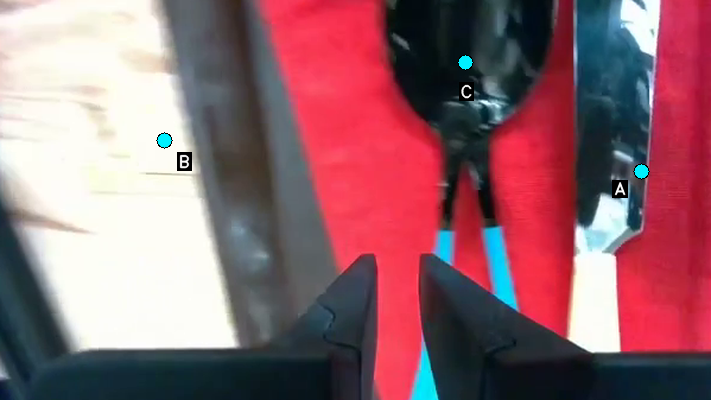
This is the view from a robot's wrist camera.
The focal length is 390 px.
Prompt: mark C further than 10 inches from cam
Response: no

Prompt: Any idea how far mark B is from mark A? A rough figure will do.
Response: 7 inches

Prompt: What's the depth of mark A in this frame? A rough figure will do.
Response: 4 inches

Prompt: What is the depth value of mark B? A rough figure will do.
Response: 7 inches

